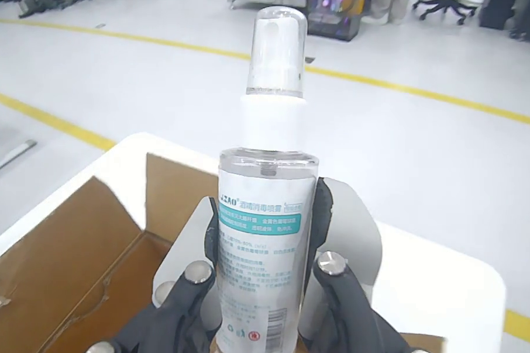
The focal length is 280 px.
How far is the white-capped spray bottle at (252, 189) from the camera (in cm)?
11.0
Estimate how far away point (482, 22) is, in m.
2.687
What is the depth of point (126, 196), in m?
0.690
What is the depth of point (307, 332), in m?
0.090
